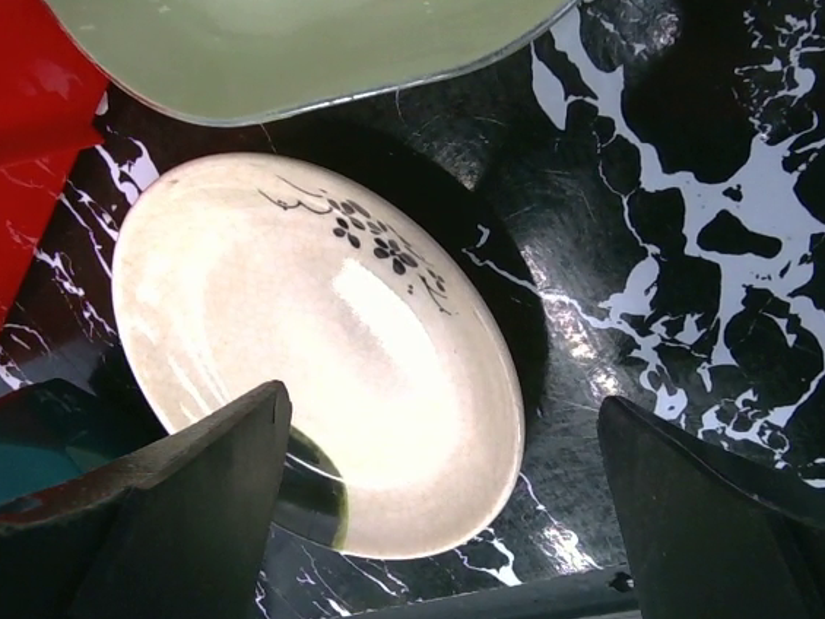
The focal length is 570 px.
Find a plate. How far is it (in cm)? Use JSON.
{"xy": [262, 267], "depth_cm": 18.7}
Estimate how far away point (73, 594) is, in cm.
6.5
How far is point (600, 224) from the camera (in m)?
0.143
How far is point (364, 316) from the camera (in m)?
0.182
